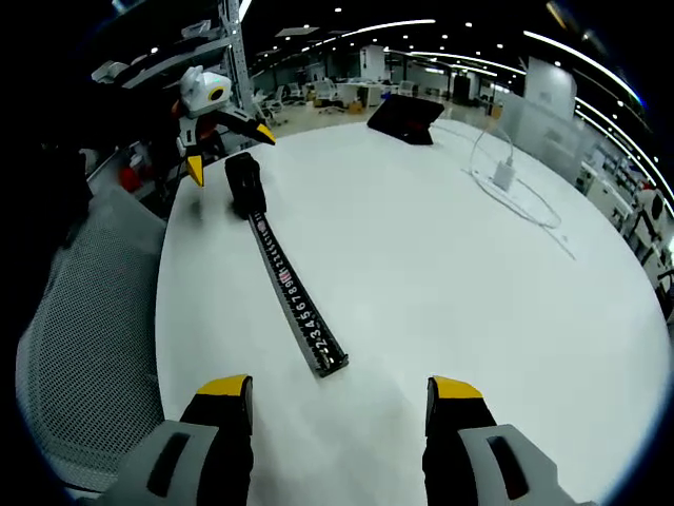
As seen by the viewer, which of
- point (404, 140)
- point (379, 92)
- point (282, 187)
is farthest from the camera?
point (379, 92)

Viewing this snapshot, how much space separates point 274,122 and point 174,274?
13.799 ft

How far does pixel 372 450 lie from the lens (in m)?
0.115

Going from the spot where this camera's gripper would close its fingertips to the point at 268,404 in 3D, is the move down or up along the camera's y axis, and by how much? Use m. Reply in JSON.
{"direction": "down", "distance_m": 0.041}

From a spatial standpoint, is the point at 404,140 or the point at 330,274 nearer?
the point at 330,274

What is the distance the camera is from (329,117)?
319.7 cm

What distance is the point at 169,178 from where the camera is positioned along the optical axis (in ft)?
2.875

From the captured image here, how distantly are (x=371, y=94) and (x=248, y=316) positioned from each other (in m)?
4.669

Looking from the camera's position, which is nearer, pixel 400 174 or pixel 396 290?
pixel 396 290

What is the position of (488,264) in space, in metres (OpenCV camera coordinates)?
(0.167, -0.004, 0.211)

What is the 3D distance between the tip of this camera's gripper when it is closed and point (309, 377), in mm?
45

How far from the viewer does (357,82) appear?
3395 mm

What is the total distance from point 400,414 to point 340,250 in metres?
0.168

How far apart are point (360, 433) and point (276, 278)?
0.156 metres

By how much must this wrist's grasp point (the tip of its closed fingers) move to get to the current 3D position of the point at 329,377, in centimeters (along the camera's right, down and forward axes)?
(-1.2, 2.1, 2.8)

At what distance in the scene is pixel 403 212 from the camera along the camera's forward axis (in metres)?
0.272

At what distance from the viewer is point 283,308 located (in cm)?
19.4

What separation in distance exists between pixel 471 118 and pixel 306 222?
193.48 inches

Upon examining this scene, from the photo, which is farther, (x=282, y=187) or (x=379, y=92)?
(x=379, y=92)

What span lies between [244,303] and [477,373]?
0.218 metres

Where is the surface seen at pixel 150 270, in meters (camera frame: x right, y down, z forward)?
(-0.298, 0.004, 0.259)

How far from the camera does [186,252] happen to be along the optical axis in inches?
9.99

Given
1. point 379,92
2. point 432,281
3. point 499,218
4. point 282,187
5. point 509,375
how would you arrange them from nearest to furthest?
point 509,375 → point 432,281 → point 499,218 → point 282,187 → point 379,92

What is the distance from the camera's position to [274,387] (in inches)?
5.87

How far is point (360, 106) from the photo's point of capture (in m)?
3.498

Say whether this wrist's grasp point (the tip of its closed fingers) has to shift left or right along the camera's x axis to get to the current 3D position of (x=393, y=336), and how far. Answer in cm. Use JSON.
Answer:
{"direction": "right", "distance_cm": 4.0}

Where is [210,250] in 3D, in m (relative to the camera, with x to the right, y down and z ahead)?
(-0.165, -0.022, 0.251)
